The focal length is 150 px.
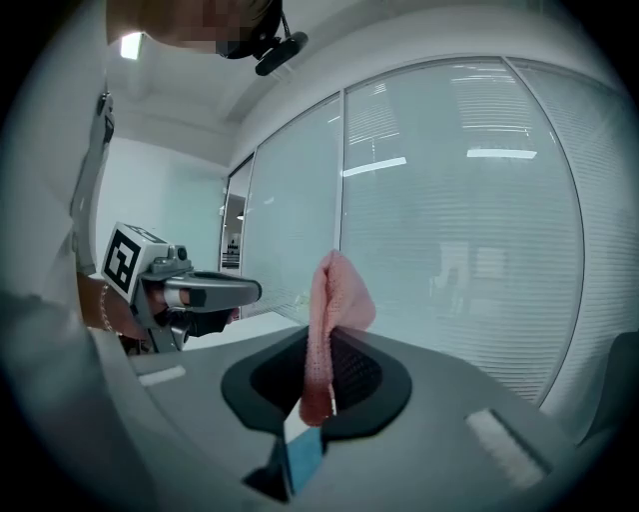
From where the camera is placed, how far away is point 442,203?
1.512 ft

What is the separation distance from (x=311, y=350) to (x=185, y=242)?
2336 millimetres

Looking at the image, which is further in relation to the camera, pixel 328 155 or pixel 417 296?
pixel 328 155

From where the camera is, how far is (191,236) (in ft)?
5.438

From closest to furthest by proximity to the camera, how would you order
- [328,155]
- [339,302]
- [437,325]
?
1. [339,302]
2. [437,325]
3. [328,155]

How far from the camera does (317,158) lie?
0.876 meters

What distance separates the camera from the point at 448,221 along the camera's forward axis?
0.447m

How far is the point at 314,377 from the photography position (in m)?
0.086

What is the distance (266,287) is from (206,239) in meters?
1.416

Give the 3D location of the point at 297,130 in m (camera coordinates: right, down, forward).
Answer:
(-0.188, -0.983, 1.028)

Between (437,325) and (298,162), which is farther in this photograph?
(298,162)

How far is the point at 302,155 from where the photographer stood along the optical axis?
0.966 metres

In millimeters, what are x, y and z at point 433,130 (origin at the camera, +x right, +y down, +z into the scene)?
(499, -532, 461)

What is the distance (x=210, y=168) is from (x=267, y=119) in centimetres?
112.7

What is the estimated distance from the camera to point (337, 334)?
9.0 centimetres

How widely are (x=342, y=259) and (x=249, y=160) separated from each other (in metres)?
2.050

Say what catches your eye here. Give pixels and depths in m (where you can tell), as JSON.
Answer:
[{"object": "notebook", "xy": [303, 455]}, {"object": "cloth", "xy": [332, 299], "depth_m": 0.109}]

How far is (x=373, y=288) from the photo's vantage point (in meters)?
0.612
